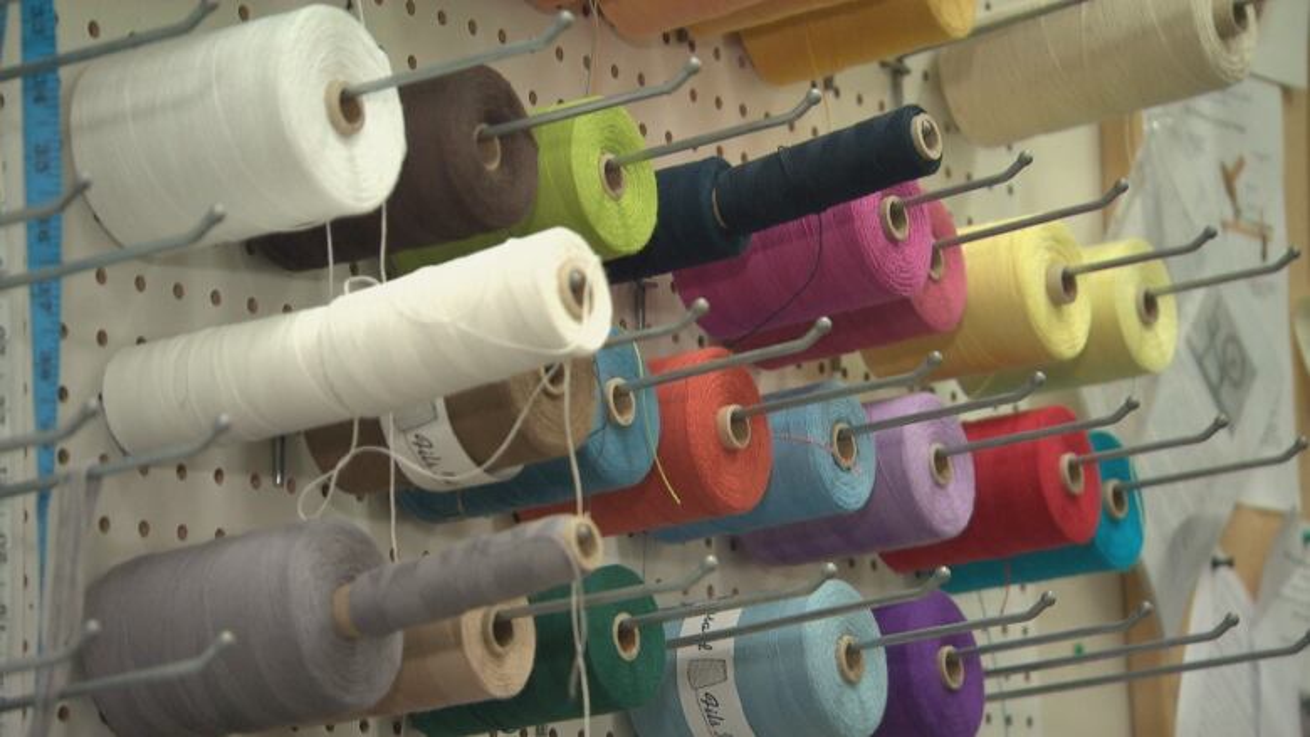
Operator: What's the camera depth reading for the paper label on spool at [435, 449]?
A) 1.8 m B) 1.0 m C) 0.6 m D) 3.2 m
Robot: A
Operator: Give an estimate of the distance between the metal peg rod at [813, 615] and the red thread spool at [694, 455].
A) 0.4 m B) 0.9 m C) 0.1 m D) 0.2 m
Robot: C
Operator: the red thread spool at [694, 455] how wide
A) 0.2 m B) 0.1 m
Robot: B
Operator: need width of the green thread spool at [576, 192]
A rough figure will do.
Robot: 0.1 m.
